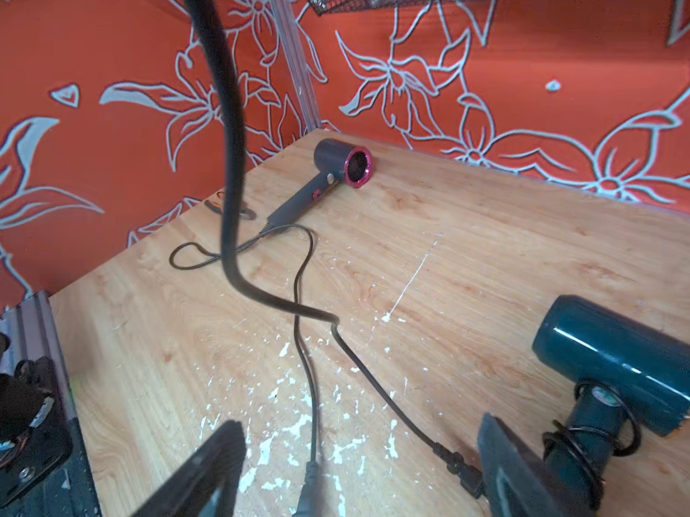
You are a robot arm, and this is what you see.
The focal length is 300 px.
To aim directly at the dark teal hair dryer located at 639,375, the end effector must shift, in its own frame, down.
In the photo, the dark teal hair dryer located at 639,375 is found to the right of the gripper.
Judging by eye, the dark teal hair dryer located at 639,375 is 244 mm from the camera.
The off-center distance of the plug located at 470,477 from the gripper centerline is 90 mm to the right.
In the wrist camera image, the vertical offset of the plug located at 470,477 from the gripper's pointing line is 181 mm down.
